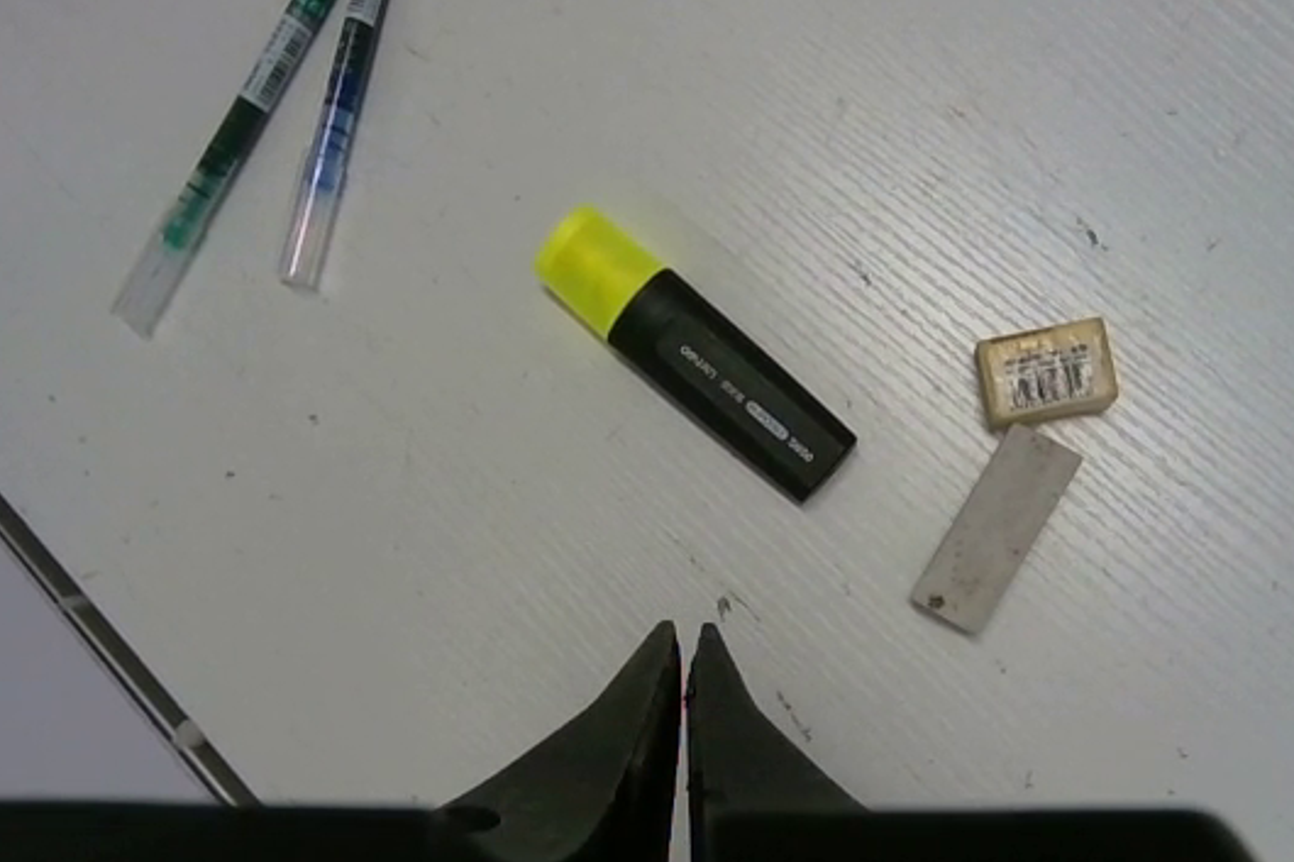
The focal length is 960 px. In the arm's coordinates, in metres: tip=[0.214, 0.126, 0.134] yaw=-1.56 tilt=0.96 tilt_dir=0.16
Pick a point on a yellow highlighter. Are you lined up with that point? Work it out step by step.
Yellow highlighter: at (604, 274)
Going straight down, the gripper lands at: (793, 626)
Error right in the image ≈ -0.052 m
Error up in the image ≈ 0.098 m
Image right, in the arm's axes = (cos(yaw), sin(yaw)) = (cos(-1.56), sin(-1.56)) = (0.011, -1.000)
Image up, in the arm's axes = (-sin(yaw), cos(yaw)) = (1.000, 0.011)
Move = error right × image right + error up × image up = -0.052 × (0.011, -1.000) + 0.098 × (1.000, 0.011) = (0.097, 0.053) m
New position = tip + move = (0.214, 0.126) + (0.097, 0.053) = (0.311, 0.179) m
Length of the move = √(0.097² + 0.053²) = 0.111 m
Lined up (within 0.02 m)? 0.111 ≥ 0.02, so no
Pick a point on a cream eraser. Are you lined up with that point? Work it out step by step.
Cream eraser: at (1053, 372)
Going straight down, the gripper lands at: (793, 626)
Error right in the image ≈ 0.070 m
Error up in the image ≈ 0.066 m
Image right, in the arm's axes = (cos(yaw), sin(yaw)) = (cos(-1.56), sin(-1.56)) = (0.011, -1.000)
Image up, in the arm's axes = (-sin(yaw), cos(yaw)) = (1.000, 0.011)
Move = error right × image right + error up × image up = 0.070 × (0.011, -1.000) + 0.066 × (1.000, 0.011) = (0.067, -0.069) m
New position = tip + move = (0.214, 0.126) + (0.067, -0.069) = (0.281, 0.057) m
Length of the move = √(0.067² + (-0.069)²) = 0.096 m
Lined up (within 0.02 m)? 0.096 ≥ 0.02, so no
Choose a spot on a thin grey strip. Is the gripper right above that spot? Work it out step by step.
Thin grey strip: at (59, 587)
Going straight down, the gripper lands at: (793, 626)
Error right in the image ≈ -0.251 m
Error up in the image ≈ 0.008 m
Image right, in the arm's axes = (cos(yaw), sin(yaw)) = (cos(-1.56), sin(-1.56)) = (0.011, -1.000)
Image up, in the arm's axes = (-sin(yaw), cos(yaw)) = (1.000, 0.011)
Move = error right × image right + error up × image up = -0.251 × (0.011, -1.000) + 0.008 × (1.000, 0.011) = (0.005, 0.251) m
New position = tip + move = (0.214, 0.126) + (0.005, 0.251) = (0.219, 0.377) m
Length of the move = √(0.005² + 0.251²) = 0.251 m
Lined up (within 0.02 m)? 0.251 ≥ 0.02, so no
